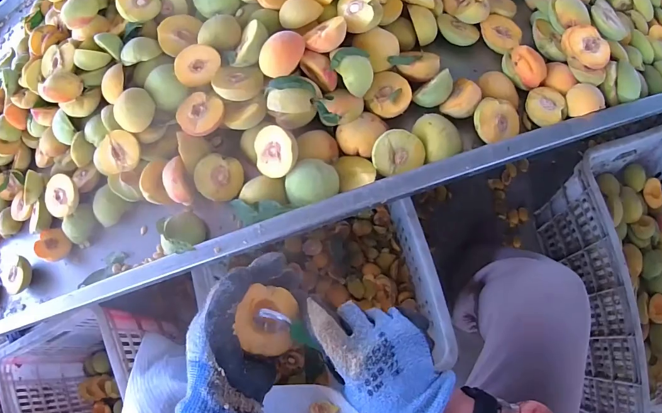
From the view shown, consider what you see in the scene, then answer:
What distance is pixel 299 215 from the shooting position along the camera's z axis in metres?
0.406

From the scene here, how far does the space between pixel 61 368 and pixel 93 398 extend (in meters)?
0.112

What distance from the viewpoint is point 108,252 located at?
47.0cm

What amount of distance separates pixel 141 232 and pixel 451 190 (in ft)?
2.259

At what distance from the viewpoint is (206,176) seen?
0.443 metres

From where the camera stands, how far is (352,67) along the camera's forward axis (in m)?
0.423

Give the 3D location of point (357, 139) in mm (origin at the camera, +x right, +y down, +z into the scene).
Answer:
(32, -78, 450)

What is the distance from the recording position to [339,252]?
0.664m

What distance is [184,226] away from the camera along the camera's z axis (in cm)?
44.0

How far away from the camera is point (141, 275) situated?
0.410 metres

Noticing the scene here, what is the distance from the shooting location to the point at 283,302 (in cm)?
31.1

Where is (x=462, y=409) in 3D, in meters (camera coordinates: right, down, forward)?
(0.110, 0.145, 0.254)

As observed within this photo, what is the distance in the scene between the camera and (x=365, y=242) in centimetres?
70.4

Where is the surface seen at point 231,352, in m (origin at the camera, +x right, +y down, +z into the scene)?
(-0.071, 0.107, 0.262)

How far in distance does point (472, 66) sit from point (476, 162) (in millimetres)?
177
